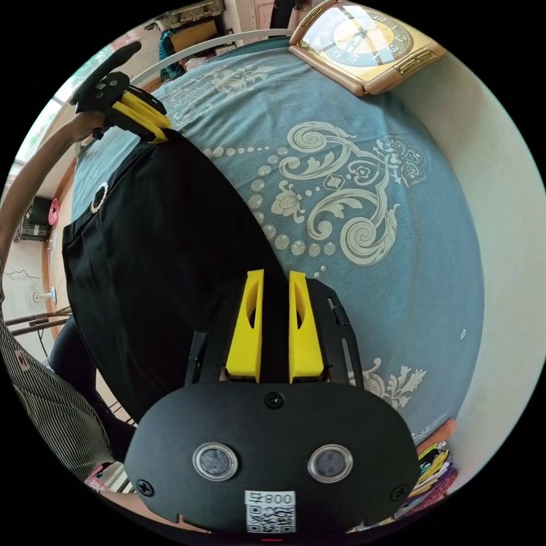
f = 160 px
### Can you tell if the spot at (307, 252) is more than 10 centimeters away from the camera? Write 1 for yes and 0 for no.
1

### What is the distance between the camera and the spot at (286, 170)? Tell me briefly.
About 21.9 centimeters.

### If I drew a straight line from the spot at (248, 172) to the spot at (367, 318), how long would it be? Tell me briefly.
About 29.9 centimeters.

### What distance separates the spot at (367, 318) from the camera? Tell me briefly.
22.3 centimeters from the camera.

